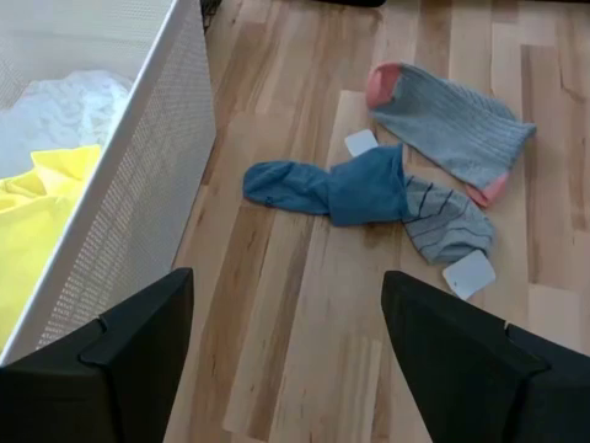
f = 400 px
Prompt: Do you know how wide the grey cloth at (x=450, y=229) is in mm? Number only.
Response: 87

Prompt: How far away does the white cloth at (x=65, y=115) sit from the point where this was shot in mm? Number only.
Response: 426

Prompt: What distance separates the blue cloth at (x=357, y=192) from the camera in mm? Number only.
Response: 421

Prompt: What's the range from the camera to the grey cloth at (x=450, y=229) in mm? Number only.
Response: 408

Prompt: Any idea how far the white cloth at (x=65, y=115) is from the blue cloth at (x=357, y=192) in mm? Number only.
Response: 322

